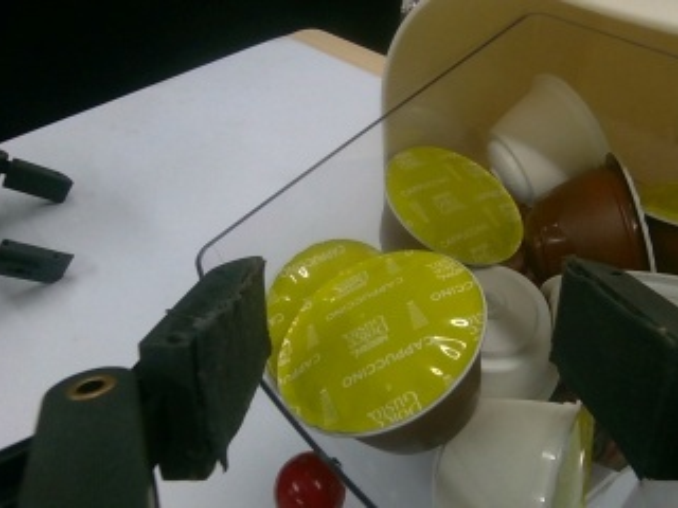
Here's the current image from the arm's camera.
the spot at [405, 447] camera distance = 4.2 in
the yellow-green foil lid at [378, 341] camera range = 4.2 in
the small red ball at [308, 479] vs the spot at [424, 214] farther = the spot at [424, 214]
